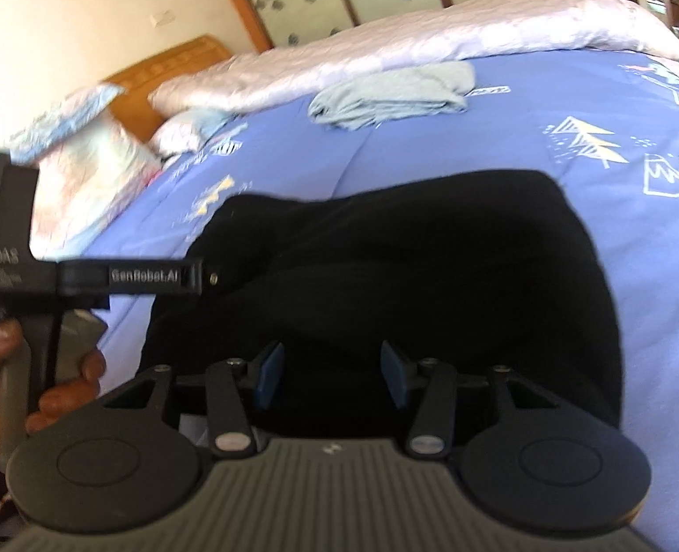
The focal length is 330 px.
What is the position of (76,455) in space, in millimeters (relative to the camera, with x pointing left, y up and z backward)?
(51, -35, -41)

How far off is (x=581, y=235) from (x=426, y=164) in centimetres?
25.0

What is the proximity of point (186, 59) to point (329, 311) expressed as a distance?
1868 mm

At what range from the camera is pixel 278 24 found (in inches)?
72.49

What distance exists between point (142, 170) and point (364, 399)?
1027mm

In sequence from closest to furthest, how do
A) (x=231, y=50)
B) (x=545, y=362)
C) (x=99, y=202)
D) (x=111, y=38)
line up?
(x=545, y=362), (x=99, y=202), (x=111, y=38), (x=231, y=50)

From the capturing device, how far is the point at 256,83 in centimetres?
105.2

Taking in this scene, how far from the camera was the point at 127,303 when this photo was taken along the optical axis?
39.1cm

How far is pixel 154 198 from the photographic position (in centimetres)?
72.7

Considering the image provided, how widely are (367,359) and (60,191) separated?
36.79 inches

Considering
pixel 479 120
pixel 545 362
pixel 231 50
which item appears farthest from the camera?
pixel 231 50

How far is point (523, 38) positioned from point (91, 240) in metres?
1.23

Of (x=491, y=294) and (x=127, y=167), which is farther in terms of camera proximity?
(x=127, y=167)

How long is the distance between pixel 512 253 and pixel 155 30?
202.7 cm

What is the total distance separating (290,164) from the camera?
20.29 inches

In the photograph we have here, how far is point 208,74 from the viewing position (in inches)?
50.31

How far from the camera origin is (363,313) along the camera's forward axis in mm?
147

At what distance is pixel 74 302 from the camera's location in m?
0.13

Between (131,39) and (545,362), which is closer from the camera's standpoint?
(545,362)

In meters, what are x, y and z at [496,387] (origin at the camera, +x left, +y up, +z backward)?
(-0.041, -0.029, -0.076)

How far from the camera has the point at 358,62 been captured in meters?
0.77

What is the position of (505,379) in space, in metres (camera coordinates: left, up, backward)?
(-0.046, -0.029, -0.080)

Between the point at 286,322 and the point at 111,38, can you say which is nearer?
the point at 286,322
